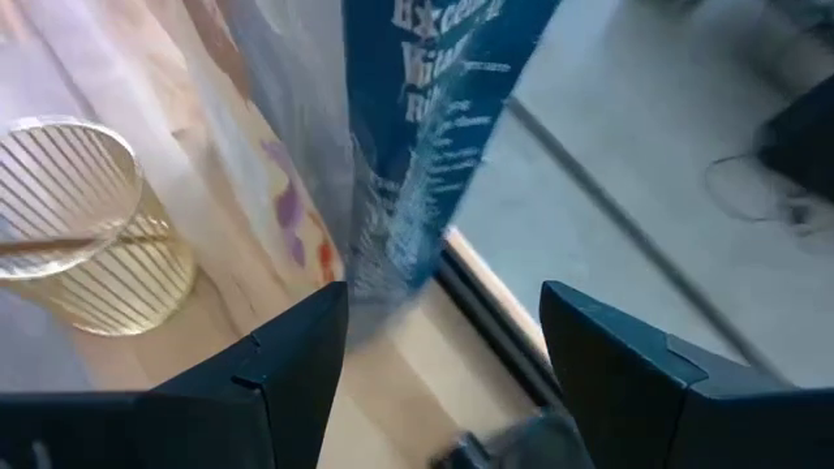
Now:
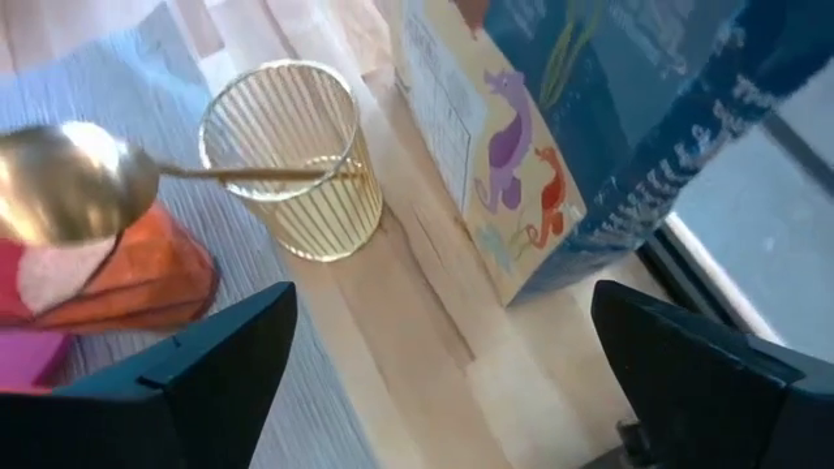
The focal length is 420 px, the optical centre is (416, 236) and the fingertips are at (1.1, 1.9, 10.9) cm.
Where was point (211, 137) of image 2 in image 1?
out of view
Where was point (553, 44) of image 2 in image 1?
[293, 122]
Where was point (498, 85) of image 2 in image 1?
[271, 152]
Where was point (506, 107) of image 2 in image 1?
[280, 172]
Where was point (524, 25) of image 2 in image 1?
[274, 100]
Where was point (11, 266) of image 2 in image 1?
out of view
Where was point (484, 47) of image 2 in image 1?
[255, 117]
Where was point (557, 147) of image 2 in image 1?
[320, 214]
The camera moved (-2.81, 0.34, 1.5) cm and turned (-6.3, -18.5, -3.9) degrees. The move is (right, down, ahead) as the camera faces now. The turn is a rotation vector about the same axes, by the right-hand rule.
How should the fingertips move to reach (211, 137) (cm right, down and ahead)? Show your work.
In image 1: out of view, so can't triangulate
Depth by eye ≈ 20.9 cm
Right of the camera = (x - centre x) × depth / focal length = (211 - 416) × 20.9 / 420 = -10.2 cm
Down from the camera = (y - centre y) × depth / focal length = (137 - 236) × 20.9 / 420 = -4.9 cm
Offset = (right, down, depth) - fingertips = (-10.2, -4.9, 20.9) - (1.1, 1.9, 10.9) = (-11.3, -6.8, 10.0) cm
Between the fingers? no
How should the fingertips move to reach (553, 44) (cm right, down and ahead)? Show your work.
In image 1: (293, 122)
Lens distortion: small
With the camera's turn undone = (293, 122) rotated by (6.3, 18.5, 3.9) degrees = (440, 72)
Shift in x = 440 - 553 = -113 px
Pixels from centre = 440 - 416 = 24 px
Depth = (focal length × move right - pixels from centre × move ahead) / shift = (420 × (-2.81) - 24 × 1.5) / (-113) = (-1180.2 - 36) / (-113) = -1216.2 / (-113) = 10.8 cm
Right of the camera = (x - centre x) × depth / focal length = (553 - 416) × 10.8 / 420 = 3.5 cm
Down from the camera = (y - centre y) × depth / focal length = (44 - 236) × 10.8 / 420 = -4.9 cm
Offset = (right, down, depth) - fingertips = (3.5, -4.9, 10.8) - (1.1, 1.9, 10.9) = (2.4, -6.8, -0.1) cm
Between the fingers? no
